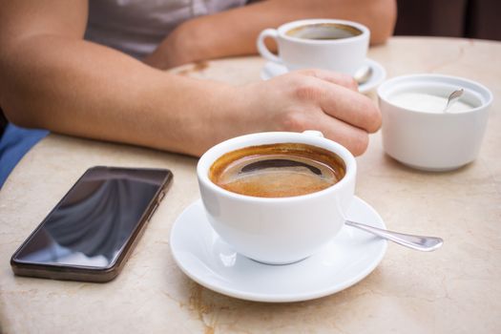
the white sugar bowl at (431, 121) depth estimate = 69.3 centimeters.
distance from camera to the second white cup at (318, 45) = 85.3 centimeters.
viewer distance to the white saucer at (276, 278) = 56.2 centimeters.
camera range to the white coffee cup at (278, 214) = 53.4 centimeters.
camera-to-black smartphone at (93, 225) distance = 63.1 centimeters.
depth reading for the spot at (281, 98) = 71.0 centimeters.
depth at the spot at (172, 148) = 75.4 centimeters.
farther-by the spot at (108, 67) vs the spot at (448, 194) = 11.2 centimeters.
